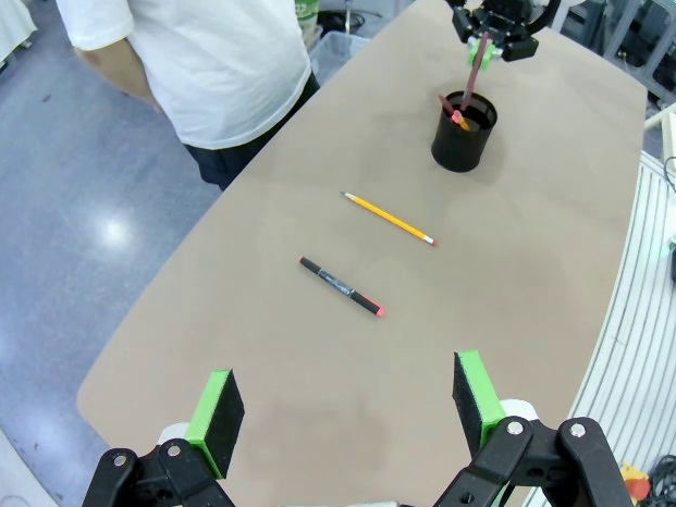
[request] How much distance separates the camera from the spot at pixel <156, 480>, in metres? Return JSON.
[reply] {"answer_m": 0.084}
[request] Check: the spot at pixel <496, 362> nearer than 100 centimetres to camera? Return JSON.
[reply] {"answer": true}
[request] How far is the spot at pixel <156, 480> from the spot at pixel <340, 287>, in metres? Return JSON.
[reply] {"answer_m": 0.438}
